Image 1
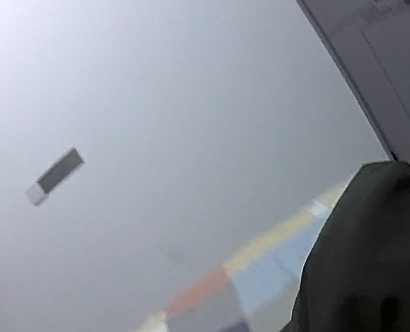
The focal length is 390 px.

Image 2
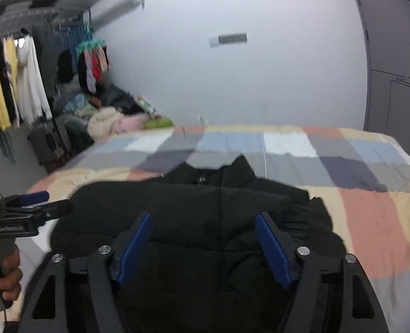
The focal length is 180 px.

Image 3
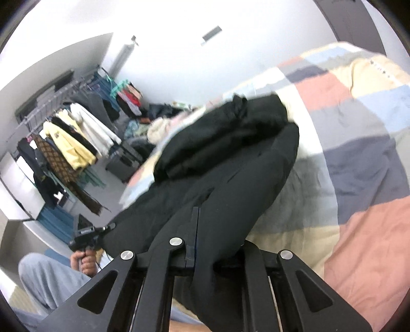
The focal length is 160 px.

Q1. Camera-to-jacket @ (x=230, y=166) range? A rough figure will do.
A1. approximately 0.3 m

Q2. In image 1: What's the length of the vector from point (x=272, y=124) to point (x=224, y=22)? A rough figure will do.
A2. approximately 0.5 m

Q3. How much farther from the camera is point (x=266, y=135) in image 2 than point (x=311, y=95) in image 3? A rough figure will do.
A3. 0.3 m

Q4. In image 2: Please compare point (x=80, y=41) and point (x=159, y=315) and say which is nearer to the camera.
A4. point (x=159, y=315)

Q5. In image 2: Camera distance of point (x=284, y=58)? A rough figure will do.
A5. approximately 1.2 m

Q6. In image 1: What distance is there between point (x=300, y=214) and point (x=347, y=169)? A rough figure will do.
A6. approximately 1.1 m

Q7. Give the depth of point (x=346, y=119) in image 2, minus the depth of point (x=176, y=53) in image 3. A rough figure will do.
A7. -0.3 m

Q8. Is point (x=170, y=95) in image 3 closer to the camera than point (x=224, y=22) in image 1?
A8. nope

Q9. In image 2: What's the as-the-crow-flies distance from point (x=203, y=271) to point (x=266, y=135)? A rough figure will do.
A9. approximately 0.6 m

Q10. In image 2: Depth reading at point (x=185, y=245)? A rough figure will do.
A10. approximately 0.2 m

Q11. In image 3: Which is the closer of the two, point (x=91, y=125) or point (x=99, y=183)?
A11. point (x=91, y=125)

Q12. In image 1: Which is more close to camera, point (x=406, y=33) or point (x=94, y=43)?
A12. point (x=406, y=33)

